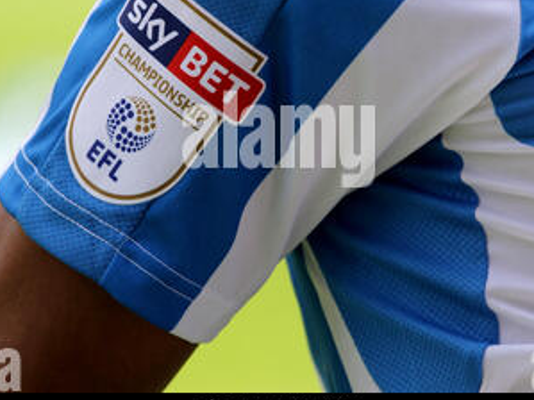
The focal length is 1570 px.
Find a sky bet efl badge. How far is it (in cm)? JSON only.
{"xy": [159, 95], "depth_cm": 58.5}
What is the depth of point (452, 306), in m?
0.617
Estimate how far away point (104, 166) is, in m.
0.590
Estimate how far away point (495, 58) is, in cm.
59.0
